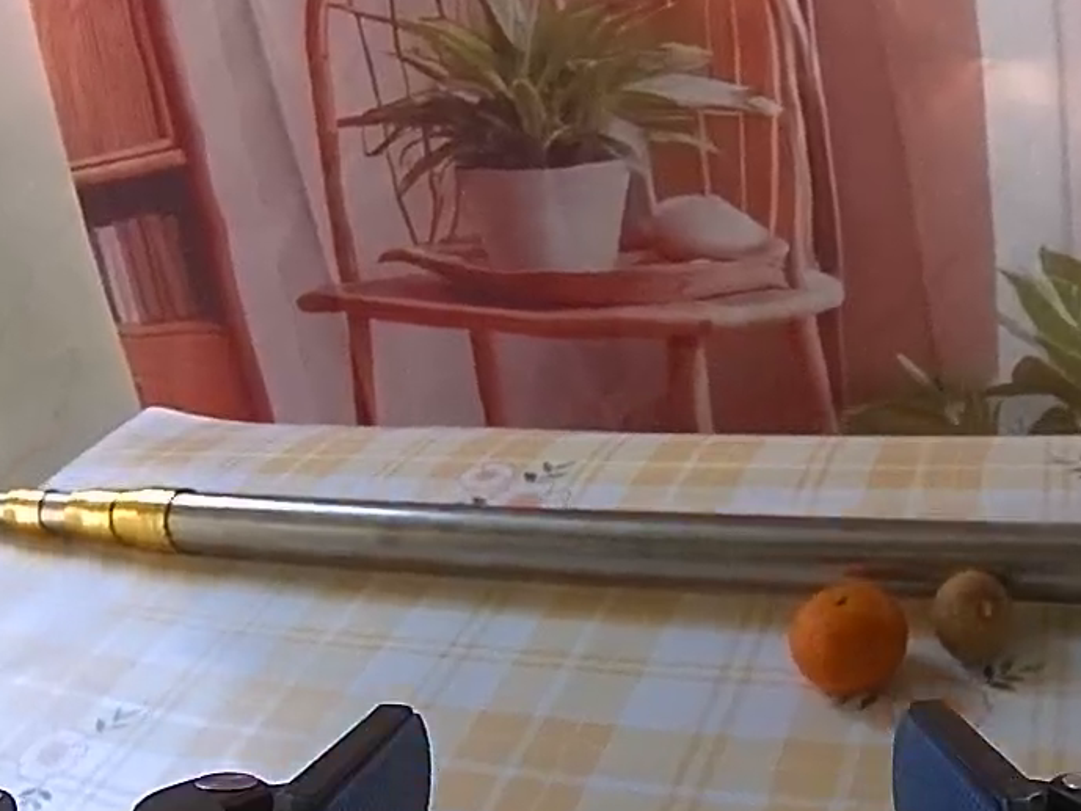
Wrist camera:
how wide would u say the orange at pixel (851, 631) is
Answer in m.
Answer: 0.038
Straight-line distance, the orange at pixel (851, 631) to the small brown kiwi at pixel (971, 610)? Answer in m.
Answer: 0.041
